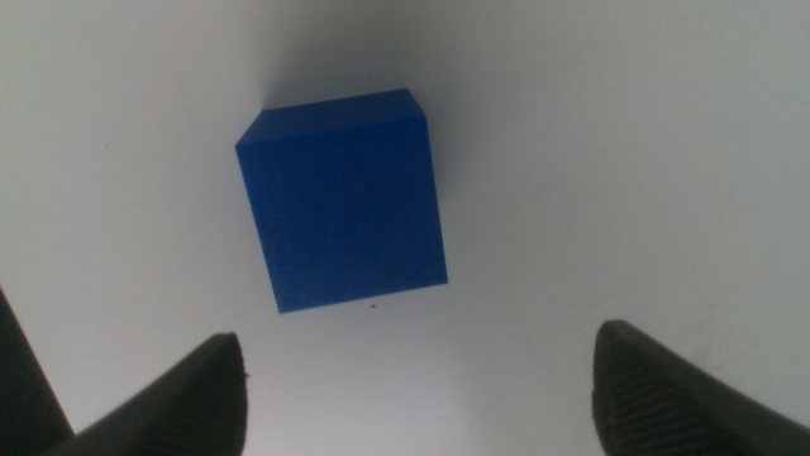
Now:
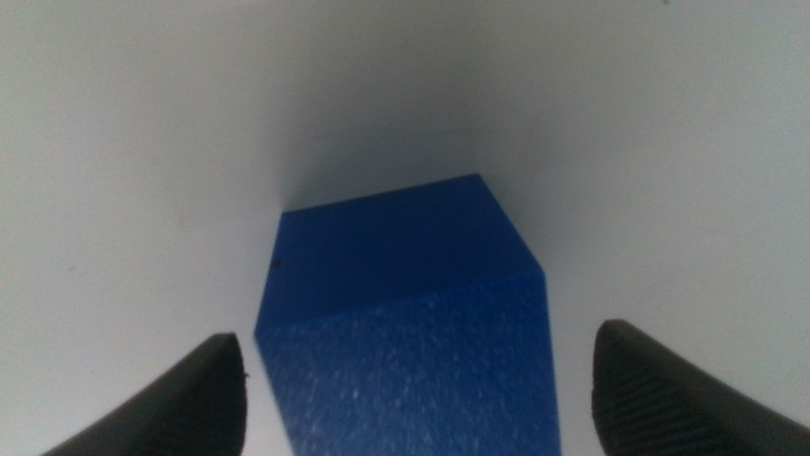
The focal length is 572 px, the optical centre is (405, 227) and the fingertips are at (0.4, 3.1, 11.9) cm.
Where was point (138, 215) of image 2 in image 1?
[158, 108]
